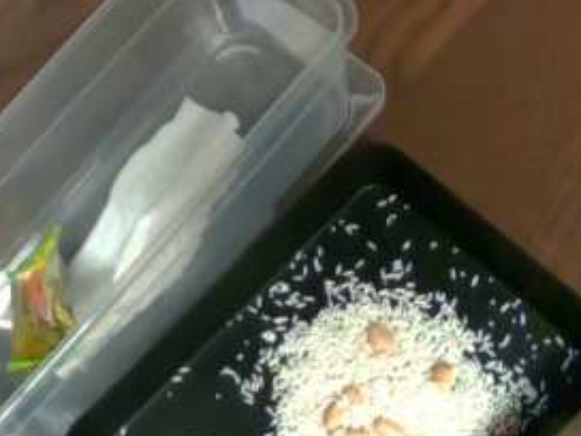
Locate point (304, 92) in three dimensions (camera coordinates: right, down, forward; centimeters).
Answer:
(0.7, -6.6, 38.1)

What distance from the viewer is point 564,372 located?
385mm

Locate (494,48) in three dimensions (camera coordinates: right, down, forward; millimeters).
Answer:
(131, -108, 467)

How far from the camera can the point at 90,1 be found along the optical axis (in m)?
0.544

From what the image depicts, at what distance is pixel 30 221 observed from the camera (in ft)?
1.480

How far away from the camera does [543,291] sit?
39.6cm

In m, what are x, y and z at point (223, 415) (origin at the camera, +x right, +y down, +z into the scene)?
(-0.041, 0.120, 0.411)

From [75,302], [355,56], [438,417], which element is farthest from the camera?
[355,56]

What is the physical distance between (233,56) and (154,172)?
10.3cm

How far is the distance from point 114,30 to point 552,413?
1.102 ft

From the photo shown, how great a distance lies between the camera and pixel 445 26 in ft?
1.572

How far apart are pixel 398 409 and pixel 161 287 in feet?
0.498

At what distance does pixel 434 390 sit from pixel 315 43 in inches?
8.69

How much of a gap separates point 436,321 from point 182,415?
6.43 inches

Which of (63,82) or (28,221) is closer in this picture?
(63,82)

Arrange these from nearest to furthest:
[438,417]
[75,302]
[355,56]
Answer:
[438,417], [75,302], [355,56]

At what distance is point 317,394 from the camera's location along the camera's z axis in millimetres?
405

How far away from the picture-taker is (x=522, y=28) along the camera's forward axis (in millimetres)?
468

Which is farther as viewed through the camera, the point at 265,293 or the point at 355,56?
the point at 355,56

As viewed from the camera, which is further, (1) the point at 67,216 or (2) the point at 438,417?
(1) the point at 67,216

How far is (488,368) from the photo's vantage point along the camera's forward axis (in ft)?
1.287

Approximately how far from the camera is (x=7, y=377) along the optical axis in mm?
443

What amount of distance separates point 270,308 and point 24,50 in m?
0.293
